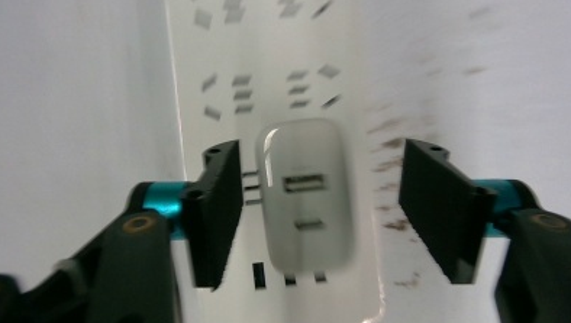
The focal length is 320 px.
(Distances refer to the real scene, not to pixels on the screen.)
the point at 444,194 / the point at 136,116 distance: 156 mm
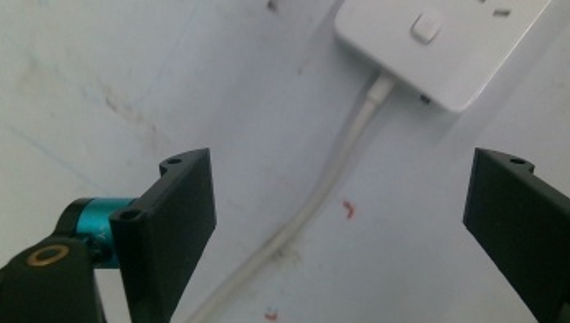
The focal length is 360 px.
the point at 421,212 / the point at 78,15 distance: 255 mm
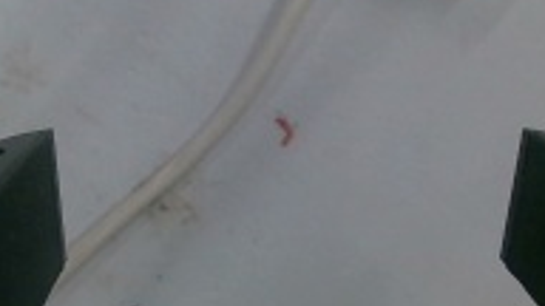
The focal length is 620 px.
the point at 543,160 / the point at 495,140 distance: 139 mm
